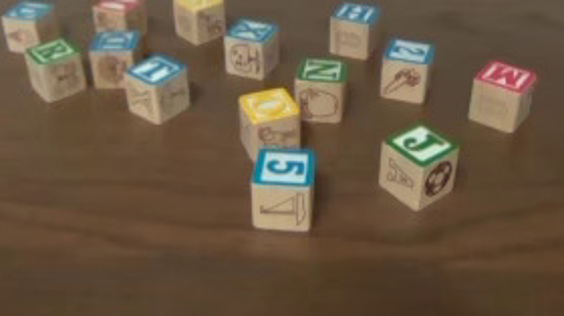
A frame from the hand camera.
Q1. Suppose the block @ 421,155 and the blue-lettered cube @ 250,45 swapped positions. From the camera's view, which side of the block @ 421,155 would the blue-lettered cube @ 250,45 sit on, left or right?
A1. right

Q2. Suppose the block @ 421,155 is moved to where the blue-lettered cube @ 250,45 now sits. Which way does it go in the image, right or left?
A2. left

